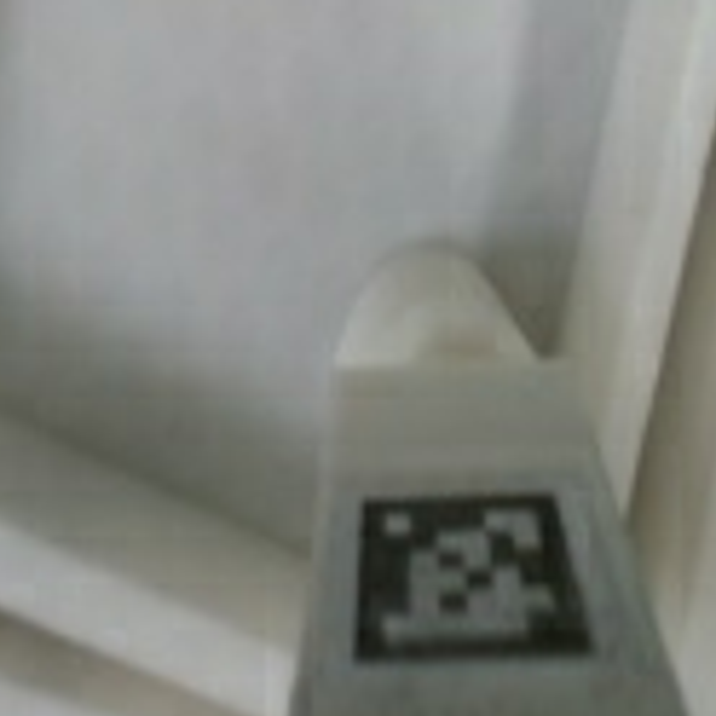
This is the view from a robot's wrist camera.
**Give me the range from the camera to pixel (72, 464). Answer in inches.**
5.8

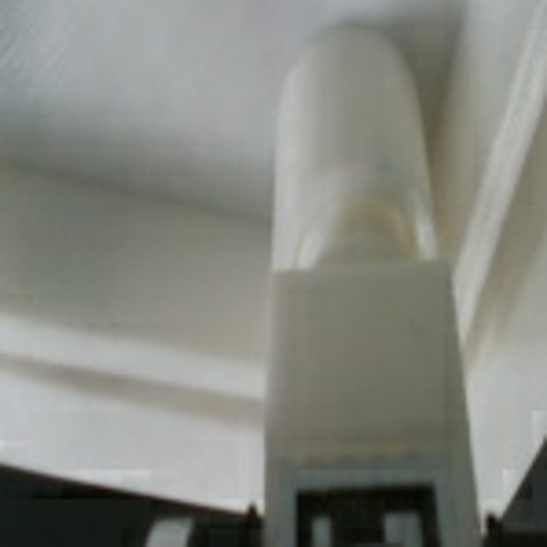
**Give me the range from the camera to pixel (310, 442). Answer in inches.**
3.0

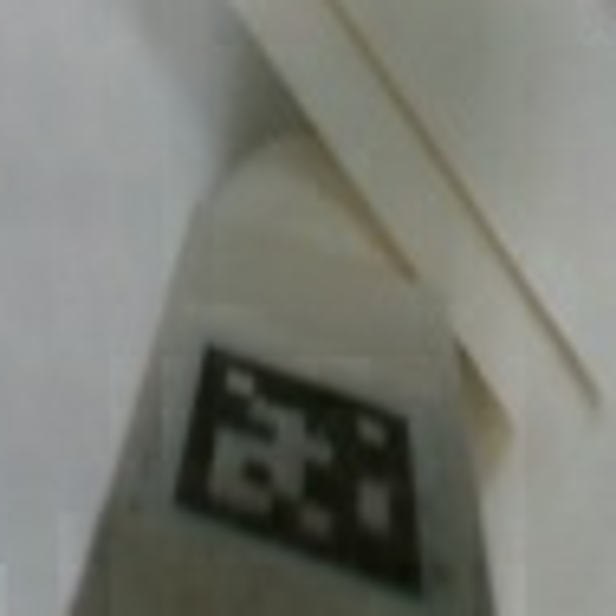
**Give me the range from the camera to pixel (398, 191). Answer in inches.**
4.8

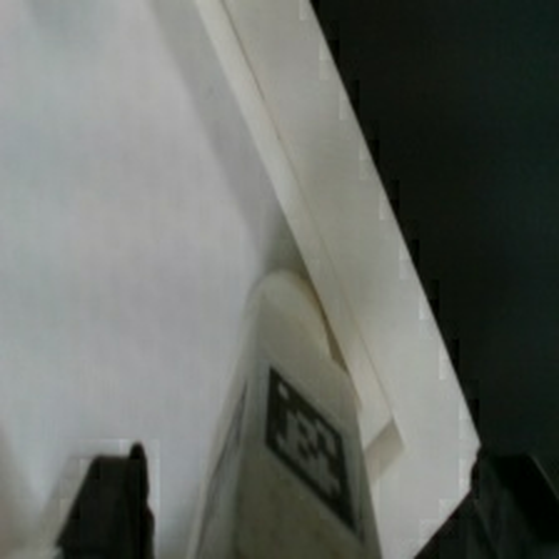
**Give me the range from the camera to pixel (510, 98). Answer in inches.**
5.7

